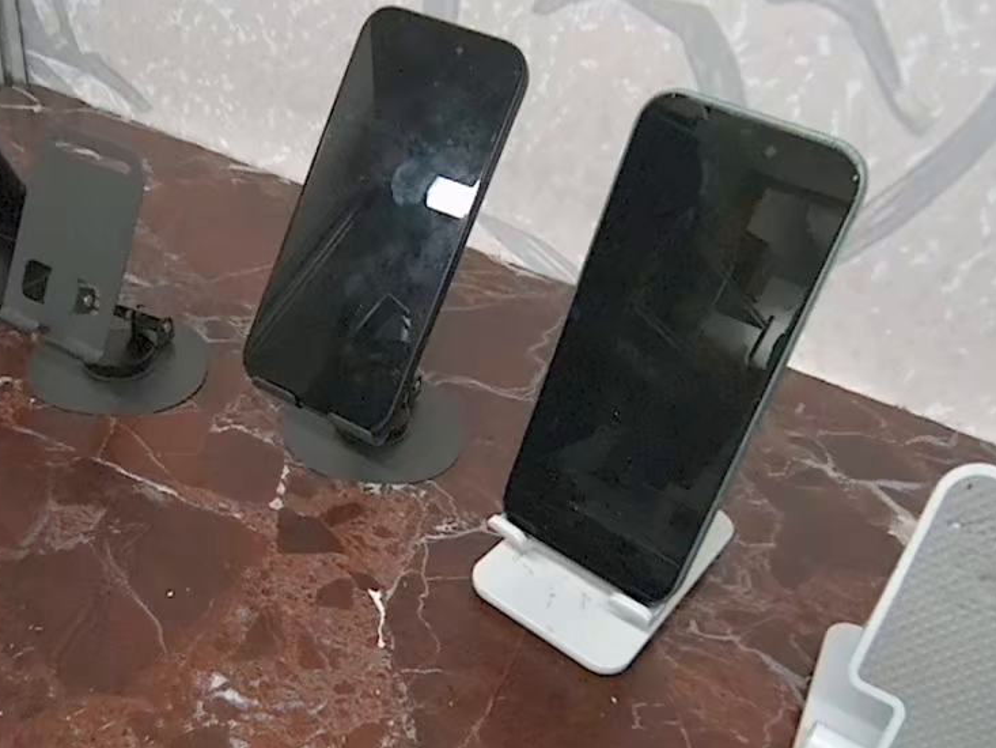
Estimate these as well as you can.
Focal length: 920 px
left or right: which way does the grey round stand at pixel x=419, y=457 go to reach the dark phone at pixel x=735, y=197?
Right
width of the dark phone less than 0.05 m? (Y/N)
N
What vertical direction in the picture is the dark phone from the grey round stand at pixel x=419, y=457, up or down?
Up
